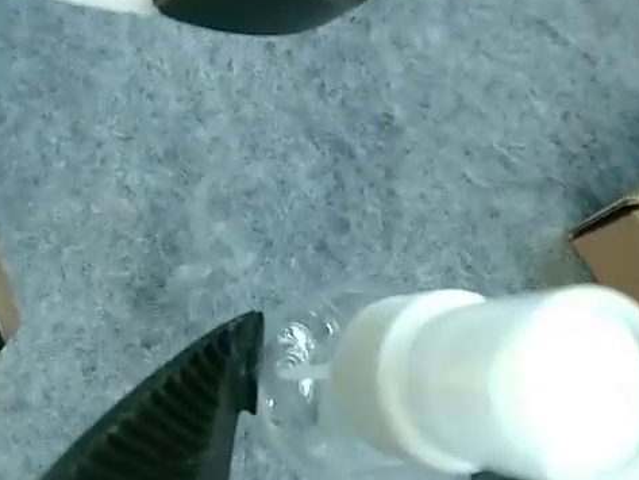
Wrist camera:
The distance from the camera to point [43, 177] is 0.20 meters.
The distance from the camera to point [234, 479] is 0.19 meters.
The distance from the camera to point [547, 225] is 0.22 meters.
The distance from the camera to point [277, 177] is 0.21 meters.
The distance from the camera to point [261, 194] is 0.21 meters.
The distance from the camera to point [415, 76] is 0.23 meters.
